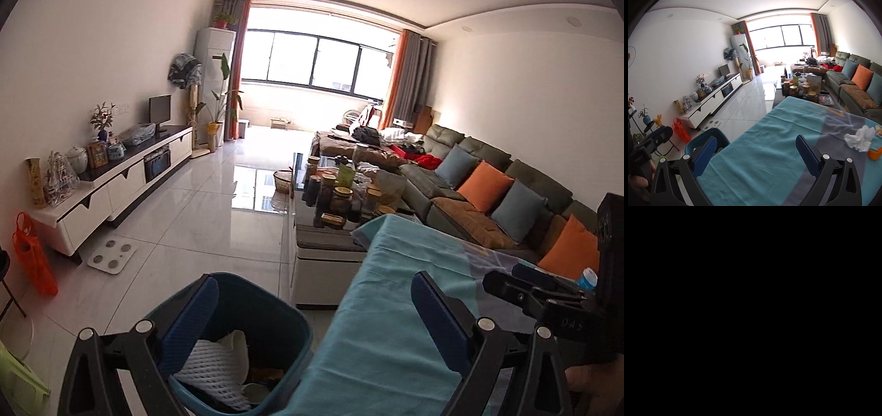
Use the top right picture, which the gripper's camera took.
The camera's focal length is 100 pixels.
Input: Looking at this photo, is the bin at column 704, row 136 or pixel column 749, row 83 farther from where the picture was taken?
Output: pixel column 749, row 83
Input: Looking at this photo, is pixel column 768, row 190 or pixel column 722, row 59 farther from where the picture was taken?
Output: pixel column 722, row 59
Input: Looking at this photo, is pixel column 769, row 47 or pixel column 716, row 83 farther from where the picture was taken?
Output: pixel column 769, row 47
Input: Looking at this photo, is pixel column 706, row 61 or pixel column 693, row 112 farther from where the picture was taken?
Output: pixel column 706, row 61
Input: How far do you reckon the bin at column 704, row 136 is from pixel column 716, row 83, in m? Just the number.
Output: 2.08
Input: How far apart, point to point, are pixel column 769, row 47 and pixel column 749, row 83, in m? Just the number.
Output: 2.68
